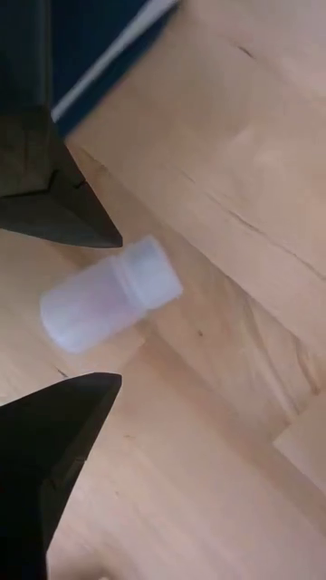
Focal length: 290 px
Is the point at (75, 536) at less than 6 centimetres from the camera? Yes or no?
No.
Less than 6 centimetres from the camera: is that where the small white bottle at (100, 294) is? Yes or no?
No.
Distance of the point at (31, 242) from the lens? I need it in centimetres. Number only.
15.1
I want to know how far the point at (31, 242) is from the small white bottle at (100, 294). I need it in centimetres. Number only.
4.9
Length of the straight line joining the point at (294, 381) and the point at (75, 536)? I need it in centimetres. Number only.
12.8
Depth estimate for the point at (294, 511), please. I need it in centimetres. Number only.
12.2
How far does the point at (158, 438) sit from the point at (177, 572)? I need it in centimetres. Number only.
5.9
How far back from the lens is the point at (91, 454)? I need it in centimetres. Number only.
14.0
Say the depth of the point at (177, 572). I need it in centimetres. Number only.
13.0
